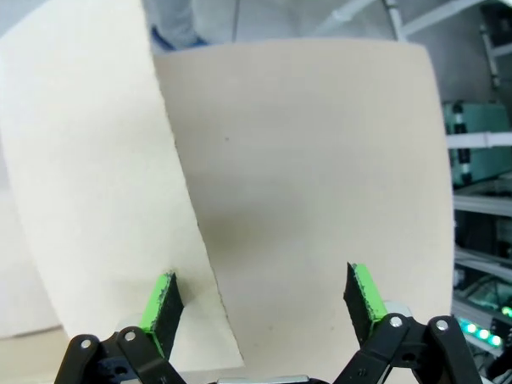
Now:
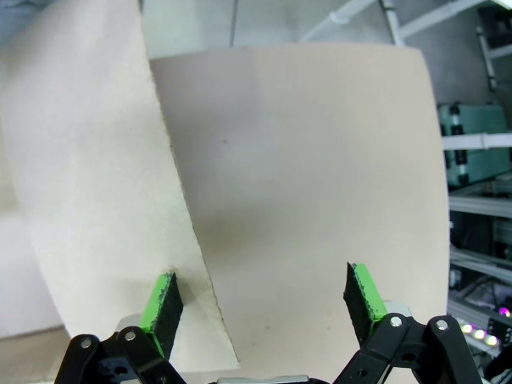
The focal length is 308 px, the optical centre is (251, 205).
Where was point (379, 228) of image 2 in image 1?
[383, 227]
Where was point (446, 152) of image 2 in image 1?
[450, 150]
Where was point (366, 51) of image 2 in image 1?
[370, 48]
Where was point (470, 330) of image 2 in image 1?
[473, 329]
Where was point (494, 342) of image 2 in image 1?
[497, 342]
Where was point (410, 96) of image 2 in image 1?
[414, 93]
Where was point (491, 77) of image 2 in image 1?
[494, 75]
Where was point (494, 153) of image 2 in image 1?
[497, 152]
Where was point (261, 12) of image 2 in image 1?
[263, 9]
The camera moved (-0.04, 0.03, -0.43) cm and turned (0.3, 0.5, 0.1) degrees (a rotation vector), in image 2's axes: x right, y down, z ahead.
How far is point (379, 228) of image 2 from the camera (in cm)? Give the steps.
Same point in image 1: (383, 227)
Lens distortion: too large to triangulate
Depth ≈ 35.3 cm
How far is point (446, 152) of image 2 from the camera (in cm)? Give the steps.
Same point in image 1: (450, 150)
Lens distortion: too large to triangulate
Depth ≈ 125.9 cm
